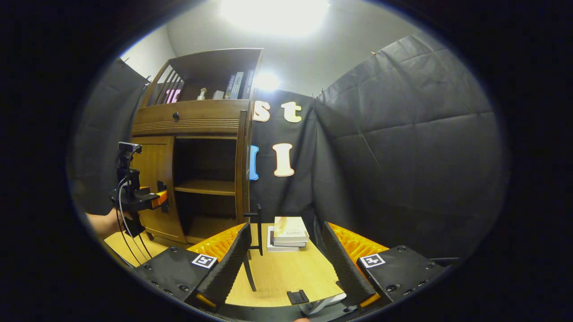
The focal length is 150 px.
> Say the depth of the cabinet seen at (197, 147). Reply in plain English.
It's 72 cm away.
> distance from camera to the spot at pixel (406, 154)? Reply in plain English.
Close to 43 cm.
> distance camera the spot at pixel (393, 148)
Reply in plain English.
Its depth is about 49 cm.
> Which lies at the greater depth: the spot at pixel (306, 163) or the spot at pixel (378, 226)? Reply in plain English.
Farther: the spot at pixel (306, 163)
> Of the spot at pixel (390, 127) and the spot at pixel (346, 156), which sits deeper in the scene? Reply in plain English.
The spot at pixel (346, 156) lies farther out.
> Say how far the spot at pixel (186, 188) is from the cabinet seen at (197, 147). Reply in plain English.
They're about 40 cm apart.
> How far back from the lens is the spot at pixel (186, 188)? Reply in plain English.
Estimated at 43 cm.
